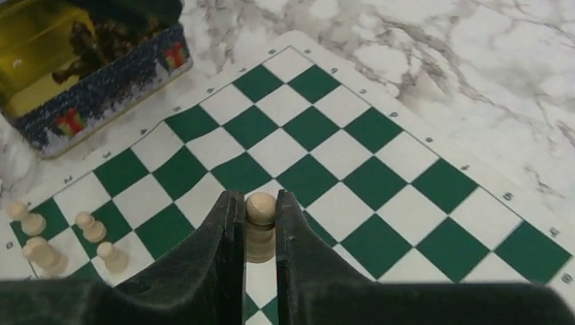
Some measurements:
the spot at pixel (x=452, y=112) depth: 385 millimeters
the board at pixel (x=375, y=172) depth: 355 millimeters
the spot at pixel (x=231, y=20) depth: 477 millimeters
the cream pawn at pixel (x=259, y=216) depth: 129 millimeters
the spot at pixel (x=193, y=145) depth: 378 millimeters
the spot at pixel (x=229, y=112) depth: 401 millimeters
